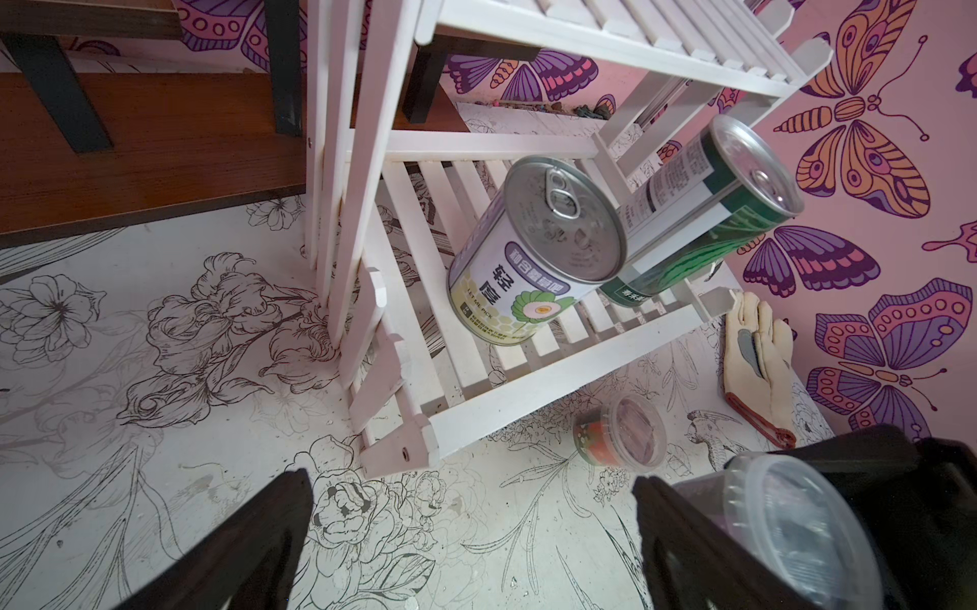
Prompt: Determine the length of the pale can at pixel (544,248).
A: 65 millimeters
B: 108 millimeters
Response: B

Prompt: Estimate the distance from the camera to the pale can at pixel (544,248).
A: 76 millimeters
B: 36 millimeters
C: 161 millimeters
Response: C

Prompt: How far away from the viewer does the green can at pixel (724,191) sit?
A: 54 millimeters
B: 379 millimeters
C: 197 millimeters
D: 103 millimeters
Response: C

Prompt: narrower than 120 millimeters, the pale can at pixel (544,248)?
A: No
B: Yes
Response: B

